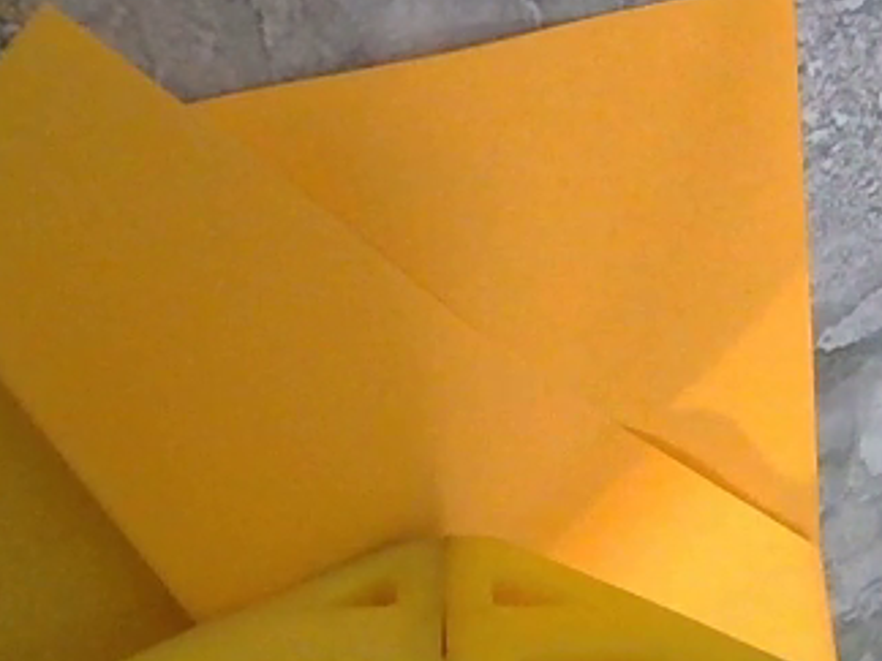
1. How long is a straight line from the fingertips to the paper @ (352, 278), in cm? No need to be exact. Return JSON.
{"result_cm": 3}
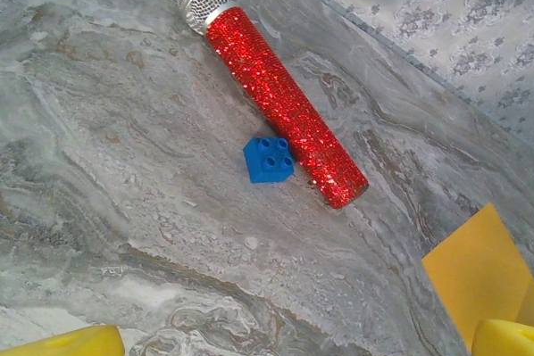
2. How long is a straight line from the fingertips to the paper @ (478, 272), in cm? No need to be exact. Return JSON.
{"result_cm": 38}
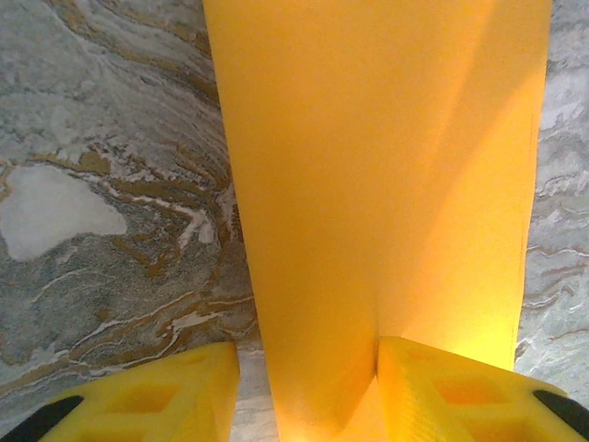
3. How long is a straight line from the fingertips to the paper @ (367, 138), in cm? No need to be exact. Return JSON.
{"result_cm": 6}
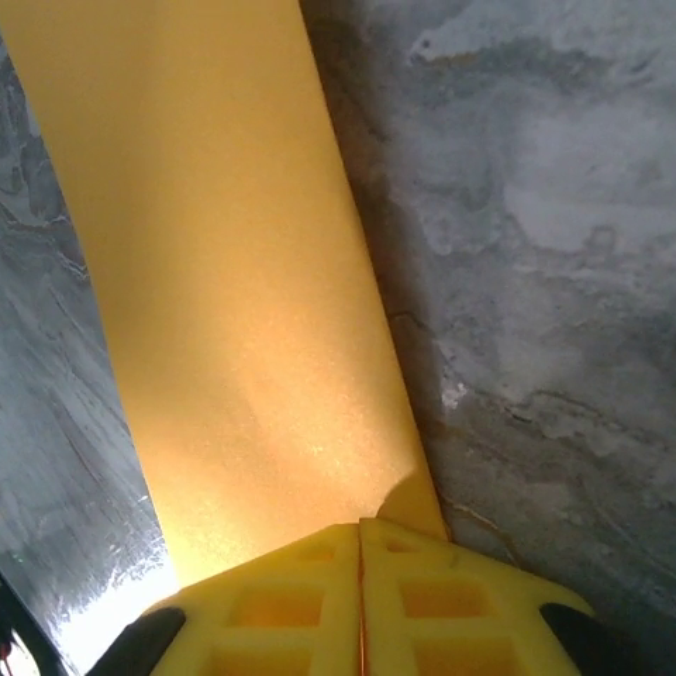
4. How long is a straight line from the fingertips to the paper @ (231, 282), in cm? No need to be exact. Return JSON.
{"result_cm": 5}
